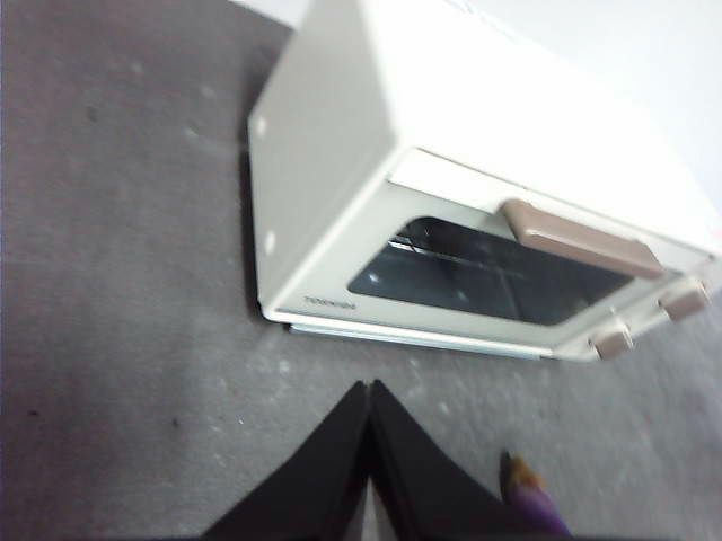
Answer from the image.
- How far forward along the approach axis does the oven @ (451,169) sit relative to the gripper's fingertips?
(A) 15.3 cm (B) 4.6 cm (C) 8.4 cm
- A
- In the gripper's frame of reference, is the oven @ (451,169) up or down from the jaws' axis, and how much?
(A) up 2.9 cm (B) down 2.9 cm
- A
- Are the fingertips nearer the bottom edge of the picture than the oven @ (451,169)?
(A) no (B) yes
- B
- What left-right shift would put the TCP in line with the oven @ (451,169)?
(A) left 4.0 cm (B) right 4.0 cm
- B
